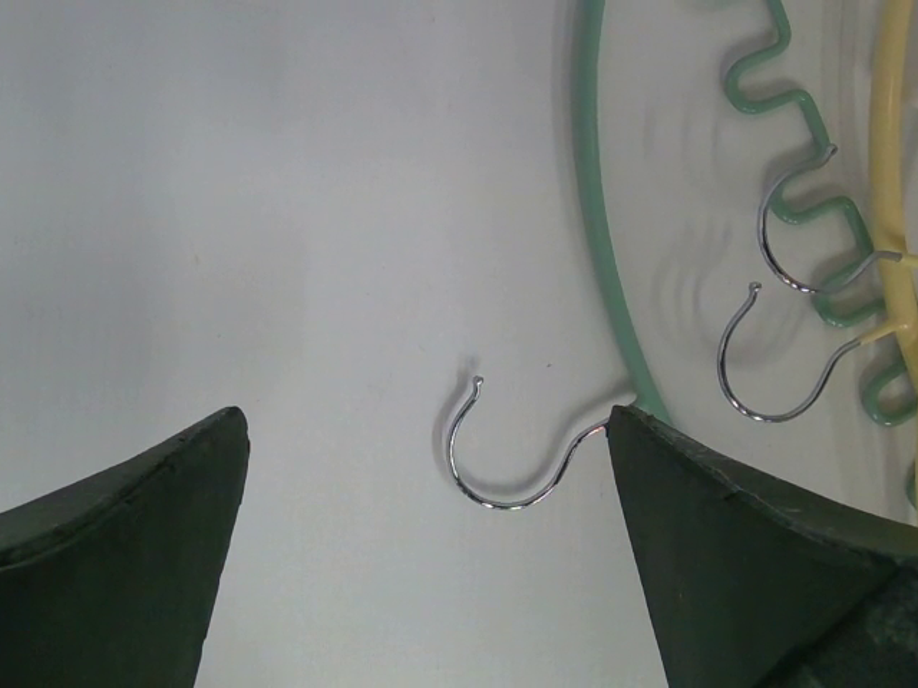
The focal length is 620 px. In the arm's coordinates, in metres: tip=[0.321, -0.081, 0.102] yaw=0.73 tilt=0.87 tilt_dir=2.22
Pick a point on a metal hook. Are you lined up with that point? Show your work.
Metal hook: pixel (475, 383)
Spot straight below the gripper: (408, 388)
Offset right in the image ~ 0.027 m
Offset up in the image ~ 0.001 m
Image right, in the arm's axes = (cos(yaw), sin(yaw)) = (cos(0.73), sin(0.73)) = (0.745, 0.667)
Image up, in the arm's axes = (-sin(yaw), cos(yaw)) = (-0.667, 0.745)
Move = offset right * image right + offset up * image up = 0.027 * (0.745, 0.667) + 0.001 * (-0.667, 0.745) = (0.019, 0.019) m
Goal = tip + move = (0.321, -0.081) + (0.019, 0.019) = (0.340, -0.062) m
Length of the move = sqrt(0.019**2 + 0.019**2) = 0.027 m
Lined up (within 0.02 m)? 0.027 >= 0.02, so no
